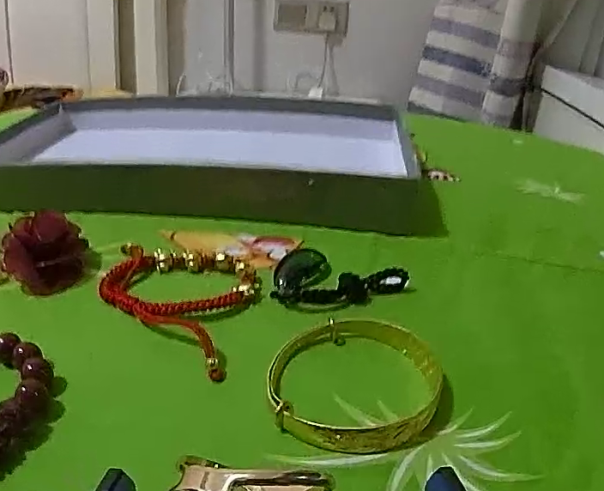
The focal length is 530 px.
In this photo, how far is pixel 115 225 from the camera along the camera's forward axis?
274mm

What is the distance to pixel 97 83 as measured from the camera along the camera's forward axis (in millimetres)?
1271

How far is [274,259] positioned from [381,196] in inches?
2.56

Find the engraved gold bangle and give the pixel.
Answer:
[358,396]

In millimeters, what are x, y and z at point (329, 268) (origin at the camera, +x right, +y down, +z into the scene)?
(12, 10, 242)

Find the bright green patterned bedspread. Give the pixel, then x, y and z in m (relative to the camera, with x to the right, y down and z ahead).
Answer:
(576, 314), at (0.128, 0.027, 0.222)

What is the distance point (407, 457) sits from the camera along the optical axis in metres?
0.148

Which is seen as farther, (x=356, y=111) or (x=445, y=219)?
(x=356, y=111)

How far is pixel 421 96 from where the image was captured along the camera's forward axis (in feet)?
3.266

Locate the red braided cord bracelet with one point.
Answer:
(180, 288)

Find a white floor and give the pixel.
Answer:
(232, 141)

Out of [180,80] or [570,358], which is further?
[180,80]

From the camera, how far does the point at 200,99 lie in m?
0.426

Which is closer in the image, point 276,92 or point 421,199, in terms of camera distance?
point 421,199

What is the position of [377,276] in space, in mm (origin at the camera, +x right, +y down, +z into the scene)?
(32, 13, 224)

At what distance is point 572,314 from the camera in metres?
0.222

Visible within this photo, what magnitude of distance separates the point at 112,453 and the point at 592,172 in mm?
460

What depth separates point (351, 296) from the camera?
218mm

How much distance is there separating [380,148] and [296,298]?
222mm

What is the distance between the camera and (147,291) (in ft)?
0.722

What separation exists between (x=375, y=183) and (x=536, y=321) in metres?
0.103
